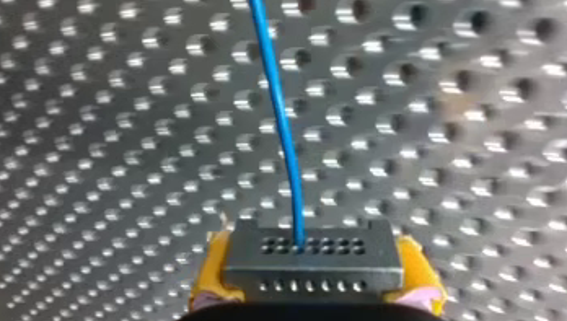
For the perforated table at (489, 134) versus the connector at (313, 256), closer to the camera is the connector.
The distance from the spot at (509, 255) to the perforated table at (489, 134) is 0.057m.
Comparing the spot at (430, 136) with the spot at (491, 307), the nearer to the camera is the spot at (430, 136).
The segment joining the connector at (313, 256) and the spot at (559, 211) has a length of 0.119m.
The distance from the spot at (491, 307) to the spot at (300, 259) is 0.142m.
